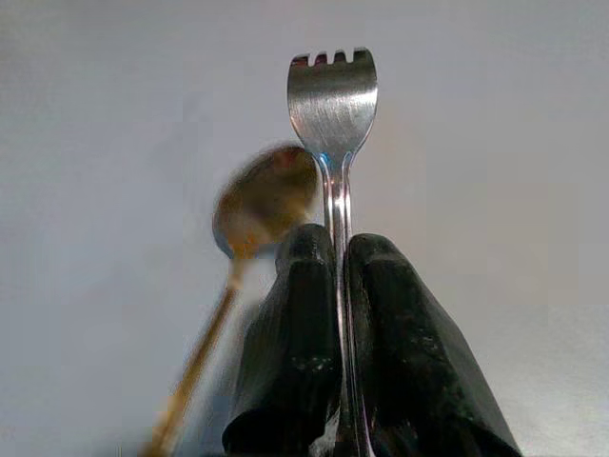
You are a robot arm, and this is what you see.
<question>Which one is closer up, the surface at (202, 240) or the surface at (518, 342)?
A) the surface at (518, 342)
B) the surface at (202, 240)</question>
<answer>A</answer>
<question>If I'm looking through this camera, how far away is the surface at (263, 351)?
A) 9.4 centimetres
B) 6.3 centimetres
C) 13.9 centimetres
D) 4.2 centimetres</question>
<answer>B</answer>
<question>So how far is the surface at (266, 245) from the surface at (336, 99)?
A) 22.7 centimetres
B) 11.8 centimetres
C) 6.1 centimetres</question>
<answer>C</answer>
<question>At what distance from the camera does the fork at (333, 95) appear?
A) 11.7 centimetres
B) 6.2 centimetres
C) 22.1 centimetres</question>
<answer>A</answer>
